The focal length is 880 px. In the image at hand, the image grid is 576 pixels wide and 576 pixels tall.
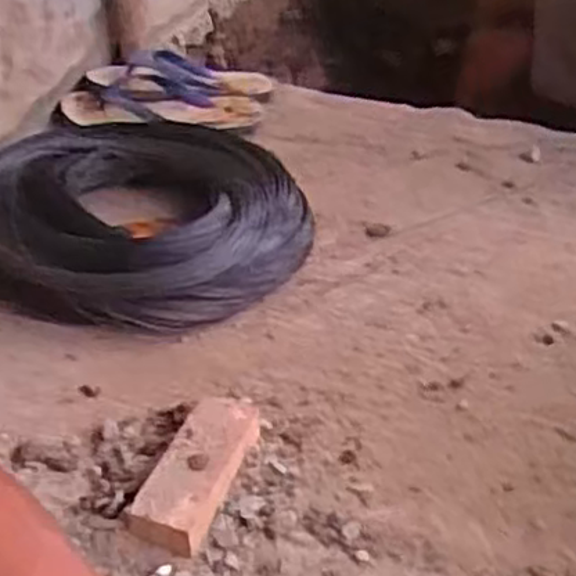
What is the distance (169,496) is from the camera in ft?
2.242

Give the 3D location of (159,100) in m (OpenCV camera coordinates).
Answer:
(-0.163, -0.240, 1.142)

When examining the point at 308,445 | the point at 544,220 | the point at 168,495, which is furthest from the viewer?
the point at 544,220

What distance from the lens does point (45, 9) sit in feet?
3.324

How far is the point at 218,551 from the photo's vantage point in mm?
680

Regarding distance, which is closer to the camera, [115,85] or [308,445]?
[308,445]

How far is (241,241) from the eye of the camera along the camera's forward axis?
2.922 ft

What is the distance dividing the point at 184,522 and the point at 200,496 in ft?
0.079

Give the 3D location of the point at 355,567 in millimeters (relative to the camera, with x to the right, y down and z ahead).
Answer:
(53, 217, 688)

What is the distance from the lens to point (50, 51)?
1.066 m

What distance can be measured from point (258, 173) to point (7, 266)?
29.8 centimetres

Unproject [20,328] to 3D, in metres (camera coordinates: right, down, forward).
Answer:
(-0.257, 0.039, 0.868)

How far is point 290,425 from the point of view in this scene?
0.790m

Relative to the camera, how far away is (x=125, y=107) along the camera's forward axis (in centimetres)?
112.9

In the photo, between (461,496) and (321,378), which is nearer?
(461,496)

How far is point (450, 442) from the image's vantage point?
77.6cm

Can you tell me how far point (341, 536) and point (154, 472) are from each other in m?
0.157

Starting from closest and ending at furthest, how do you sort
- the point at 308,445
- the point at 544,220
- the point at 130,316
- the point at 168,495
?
the point at 168,495 < the point at 308,445 < the point at 130,316 < the point at 544,220

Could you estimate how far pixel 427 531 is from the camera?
2.325ft

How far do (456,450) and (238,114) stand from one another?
578 millimetres

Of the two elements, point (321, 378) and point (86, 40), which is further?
point (86, 40)

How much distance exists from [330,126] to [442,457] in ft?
1.869

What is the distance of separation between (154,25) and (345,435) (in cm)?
70.6
